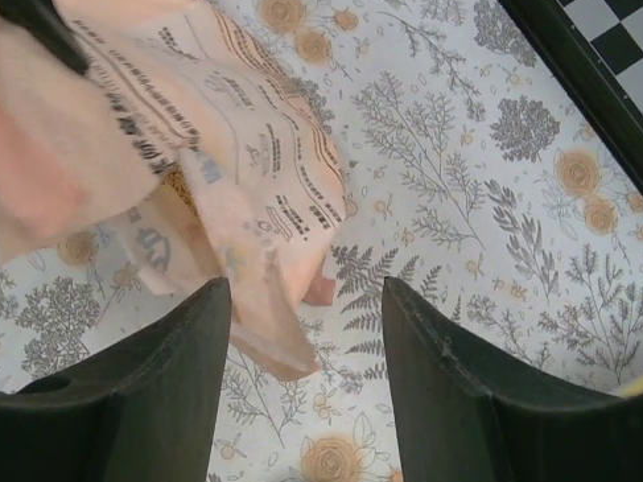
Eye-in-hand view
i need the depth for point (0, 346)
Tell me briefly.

37.5 cm, roughly.

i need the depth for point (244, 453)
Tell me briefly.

38.5 cm, roughly.

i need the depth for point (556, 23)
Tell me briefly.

42.4 cm, roughly.

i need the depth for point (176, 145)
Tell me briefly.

23.9 cm, roughly.

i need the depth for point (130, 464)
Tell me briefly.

6.7 cm, roughly.

